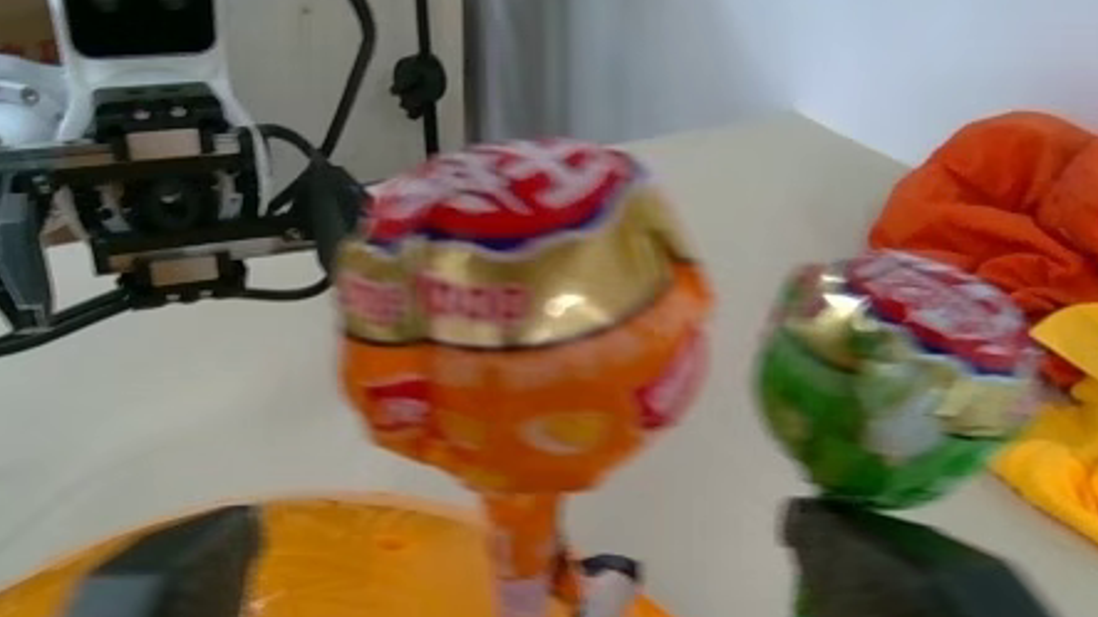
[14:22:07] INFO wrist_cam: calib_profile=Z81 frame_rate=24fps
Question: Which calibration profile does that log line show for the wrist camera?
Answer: The log line shows calibration profile Z81.

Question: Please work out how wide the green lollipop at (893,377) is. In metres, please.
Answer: about 0.027 meters

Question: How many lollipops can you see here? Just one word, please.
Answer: Two

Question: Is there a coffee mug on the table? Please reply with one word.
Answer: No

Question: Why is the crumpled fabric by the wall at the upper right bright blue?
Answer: It's orange, not blue.

